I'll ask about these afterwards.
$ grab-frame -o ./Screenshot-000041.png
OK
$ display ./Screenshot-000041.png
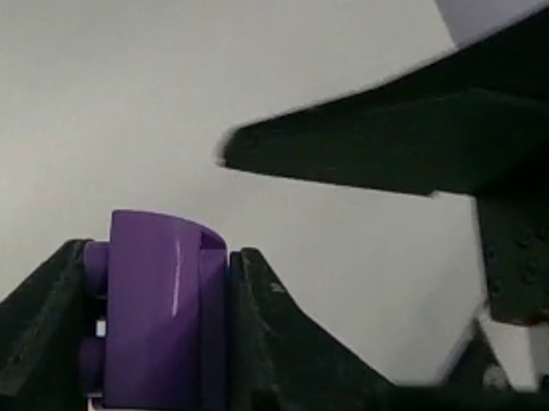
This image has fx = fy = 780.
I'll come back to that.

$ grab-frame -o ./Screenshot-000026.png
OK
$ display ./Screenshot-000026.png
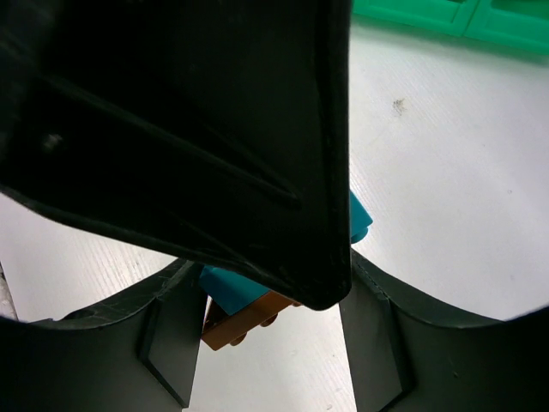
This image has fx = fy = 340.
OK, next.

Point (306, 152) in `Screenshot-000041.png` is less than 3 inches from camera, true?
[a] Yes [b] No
b
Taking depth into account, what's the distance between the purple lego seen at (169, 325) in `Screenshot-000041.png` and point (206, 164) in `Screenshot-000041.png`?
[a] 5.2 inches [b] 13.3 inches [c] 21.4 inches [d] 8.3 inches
b
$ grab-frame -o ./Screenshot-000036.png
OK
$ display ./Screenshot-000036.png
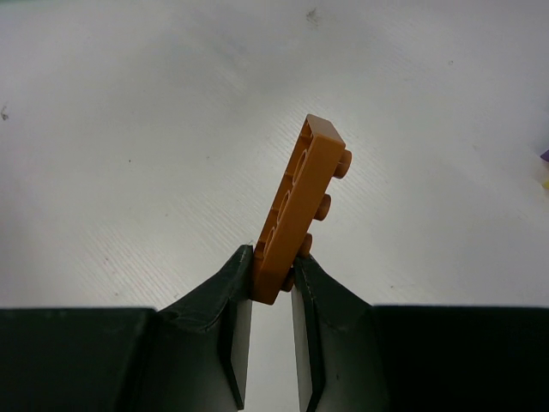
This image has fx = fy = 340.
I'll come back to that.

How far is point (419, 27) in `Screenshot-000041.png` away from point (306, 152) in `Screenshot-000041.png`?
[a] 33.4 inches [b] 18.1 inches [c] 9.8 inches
b
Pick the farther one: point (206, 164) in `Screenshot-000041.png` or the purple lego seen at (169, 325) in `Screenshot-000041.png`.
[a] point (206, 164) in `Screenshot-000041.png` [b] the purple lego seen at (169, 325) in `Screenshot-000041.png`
a
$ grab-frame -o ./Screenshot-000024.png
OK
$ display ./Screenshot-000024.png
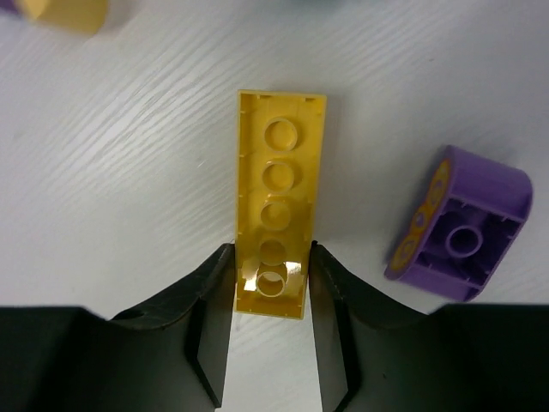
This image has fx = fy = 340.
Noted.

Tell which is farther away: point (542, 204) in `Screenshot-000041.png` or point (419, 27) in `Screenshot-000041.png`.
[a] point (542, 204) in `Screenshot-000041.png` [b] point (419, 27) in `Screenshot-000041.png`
b
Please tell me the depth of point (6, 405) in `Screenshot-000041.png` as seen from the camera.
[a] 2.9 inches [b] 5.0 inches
a
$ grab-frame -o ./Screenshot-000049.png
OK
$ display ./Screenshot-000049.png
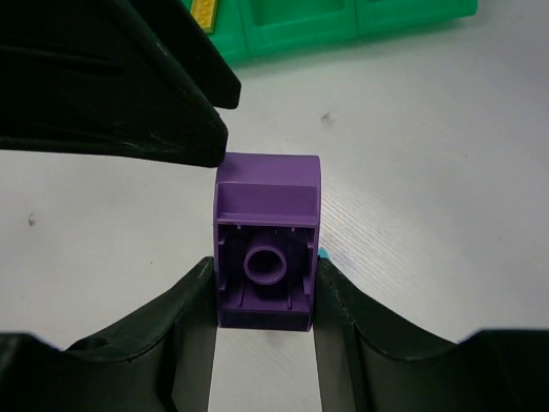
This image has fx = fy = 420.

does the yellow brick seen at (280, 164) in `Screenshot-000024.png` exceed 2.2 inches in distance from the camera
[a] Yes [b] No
a
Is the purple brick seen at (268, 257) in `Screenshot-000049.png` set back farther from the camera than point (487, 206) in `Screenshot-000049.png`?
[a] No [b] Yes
a
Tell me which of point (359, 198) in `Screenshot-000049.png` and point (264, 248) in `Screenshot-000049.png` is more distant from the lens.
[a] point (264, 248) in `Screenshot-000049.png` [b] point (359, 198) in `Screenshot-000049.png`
b
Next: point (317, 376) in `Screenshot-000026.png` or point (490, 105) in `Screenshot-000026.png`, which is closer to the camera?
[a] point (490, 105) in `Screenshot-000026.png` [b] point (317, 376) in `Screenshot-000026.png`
b
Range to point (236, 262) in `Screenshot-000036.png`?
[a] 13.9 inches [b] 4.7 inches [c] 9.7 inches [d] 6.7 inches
b
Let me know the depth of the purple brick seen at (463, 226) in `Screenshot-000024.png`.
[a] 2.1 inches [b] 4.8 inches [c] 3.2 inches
b
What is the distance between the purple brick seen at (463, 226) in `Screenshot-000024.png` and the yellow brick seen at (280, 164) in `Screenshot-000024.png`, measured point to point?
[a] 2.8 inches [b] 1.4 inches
a
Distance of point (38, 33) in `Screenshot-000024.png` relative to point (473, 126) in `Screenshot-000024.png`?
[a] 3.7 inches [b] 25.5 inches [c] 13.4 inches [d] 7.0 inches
d
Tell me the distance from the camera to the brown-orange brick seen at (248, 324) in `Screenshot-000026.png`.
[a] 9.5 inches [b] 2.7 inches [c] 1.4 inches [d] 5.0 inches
d
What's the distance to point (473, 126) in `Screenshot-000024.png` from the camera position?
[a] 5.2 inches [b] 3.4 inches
a
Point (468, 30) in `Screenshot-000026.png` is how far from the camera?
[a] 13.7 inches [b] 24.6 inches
a
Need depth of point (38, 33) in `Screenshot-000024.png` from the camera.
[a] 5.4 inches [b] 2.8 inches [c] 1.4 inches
a
